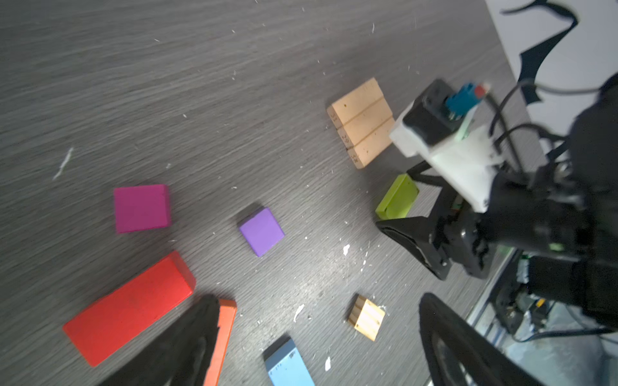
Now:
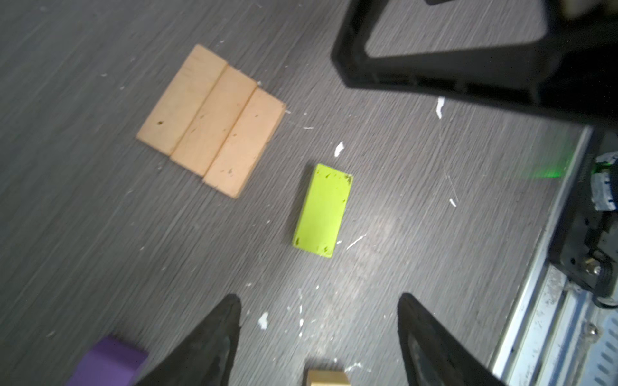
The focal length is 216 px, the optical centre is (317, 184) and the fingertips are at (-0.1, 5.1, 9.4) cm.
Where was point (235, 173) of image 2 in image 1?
[369, 154]
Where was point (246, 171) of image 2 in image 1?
[373, 156]
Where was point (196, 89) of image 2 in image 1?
[366, 99]
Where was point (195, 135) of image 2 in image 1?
[358, 122]
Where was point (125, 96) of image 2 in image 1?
[324, 79]
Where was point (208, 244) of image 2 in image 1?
[334, 186]
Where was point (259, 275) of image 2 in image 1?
[353, 220]
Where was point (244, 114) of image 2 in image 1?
[382, 126]
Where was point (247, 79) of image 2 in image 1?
[389, 109]
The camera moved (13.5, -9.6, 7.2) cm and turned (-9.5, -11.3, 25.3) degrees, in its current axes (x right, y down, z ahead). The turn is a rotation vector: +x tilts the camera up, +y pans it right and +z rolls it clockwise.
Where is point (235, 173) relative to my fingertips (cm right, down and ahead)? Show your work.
In image 1: (369, 154)
Lens distortion: small
Corrected for the turn = (369, 154) rotated by (9.5, 11.3, -25.3) degrees = (390, 82)
Disparity in x = 390 - 235 = 155 px
Pixels from centre = 390 - 317 = 73 px
Depth = (focal length * move right - pixels from centre * move ahead) / disparity = (216 * 13.5 - 73 * 7.2) / 155 = (2916 - 525.6) / 155 = 2390.4 / 155 = 15.4 cm
Right of the camera = (x - centre x) * depth / focal length = (235 - 317) * 15.4 / 216 = -5.8 cm
Down from the camera = (y - centre y) * depth / focal length = (173 - 184) * 15.4 / 216 = -0.8 cm
From the fingertips = (right, down, depth) - fingertips = (-5.8, -0.8, 15.4) - (-0.1, 5.1, 9.4) = (-5.7, -5.9, 6.0) cm
Would the fingertips close on that exact spot? no
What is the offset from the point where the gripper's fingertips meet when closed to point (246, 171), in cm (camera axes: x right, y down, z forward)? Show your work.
In image 1: (373, 156)
Lens distortion: small
Corrected for the turn = (373, 156) rotated by (9.5, 11.3, -25.3) degrees = (396, 82)
Disparity in x = 396 - 246 = 150 px
Pixels from centre = 396 - 317 = 79 px
Depth = (focal length * move right - pixels from centre * move ahead) / disparity = (216 * 13.5 - 79 * 7.2) / 150 = (2916 - 568.8) / 150 = 2347.2 / 150 = 15.6 cm
Right of the camera = (x - centre x) * depth / focal length = (246 - 317) * 15.6 / 216 = -5.1 cm
Down from the camera = (y - centre y) * depth / focal length = (171 - 184) * 15.6 / 216 = -0.9 cm
From the fingertips = (right, down, depth) - fingertips = (-5.1, -0.9, 15.6) - (-0.1, 5.1, 9.4) = (-5.0, -6.0, 6.2) cm
Would the fingertips close on that exact spot? no
